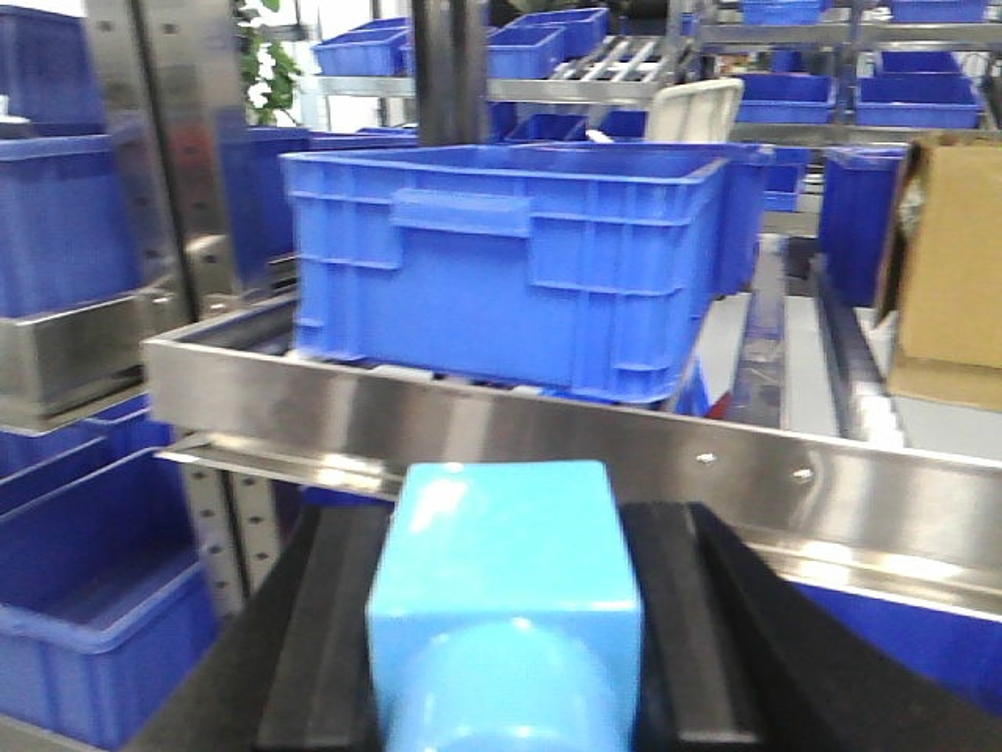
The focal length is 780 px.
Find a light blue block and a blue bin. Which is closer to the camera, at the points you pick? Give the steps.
Light blue block: pixel (506, 611), depth ≈ 8.5 cm
Blue bin: pixel (88, 571), depth ≈ 120.1 cm
Depths: 8.5 < 120.1
Closer to the camera: light blue block
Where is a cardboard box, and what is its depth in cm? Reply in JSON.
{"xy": [941, 270], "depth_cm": 62.9}
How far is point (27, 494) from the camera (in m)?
1.13
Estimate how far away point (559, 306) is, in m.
0.56
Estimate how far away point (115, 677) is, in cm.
88.1
